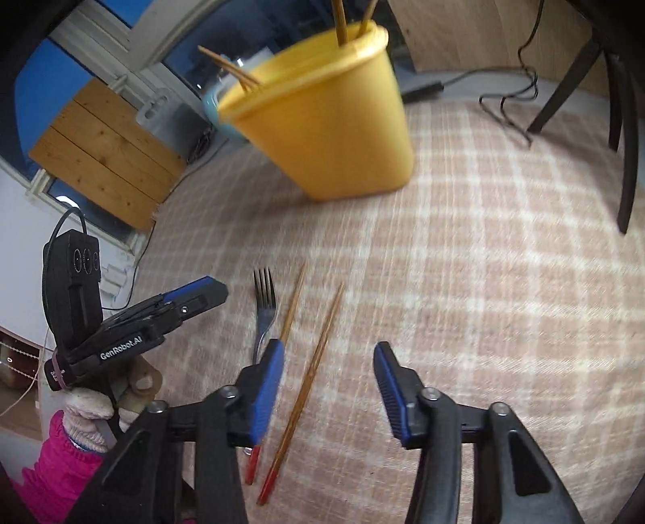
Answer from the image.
Of the point at (467,269) and the point at (498,456), the one with the larger depth is the point at (467,269).
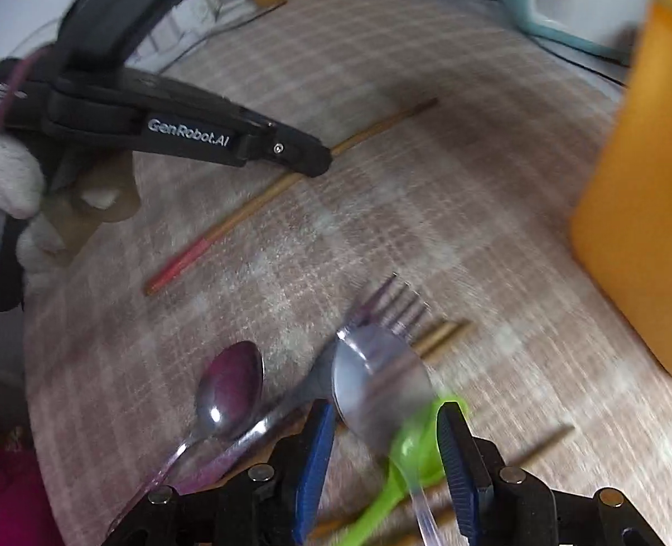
Of the point at (233,284) and the point at (230,142), the one with the larger depth is the point at (233,284).
